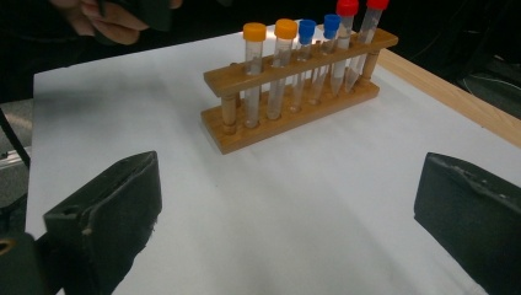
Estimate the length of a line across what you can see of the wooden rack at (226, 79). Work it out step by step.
Physical span ≈ 23.6 cm
Edges: (201, 117), (376, 59)
Apparent span = √((376 − 201)² + (117 − 59)²) = 184 px
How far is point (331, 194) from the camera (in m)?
0.264
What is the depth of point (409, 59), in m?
1.432
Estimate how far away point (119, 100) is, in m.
0.370
